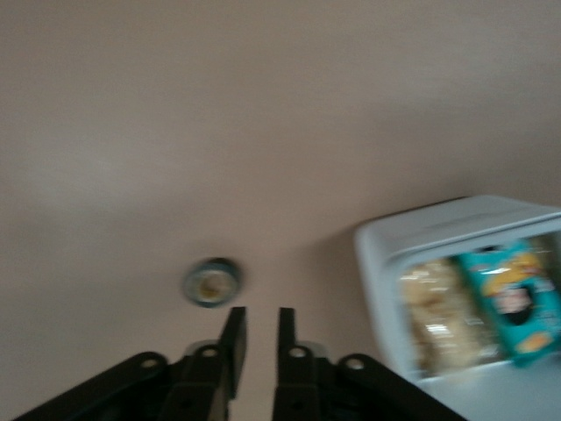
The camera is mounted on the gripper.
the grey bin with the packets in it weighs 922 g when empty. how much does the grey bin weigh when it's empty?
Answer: 922 g
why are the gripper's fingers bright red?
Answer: they aren't red, the gripper's fingers are black.
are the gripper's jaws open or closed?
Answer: the gripper's jaws are open, with a gap between them.
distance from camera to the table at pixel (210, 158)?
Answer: 331 mm
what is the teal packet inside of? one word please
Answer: bin
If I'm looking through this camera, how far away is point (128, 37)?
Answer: 308 mm
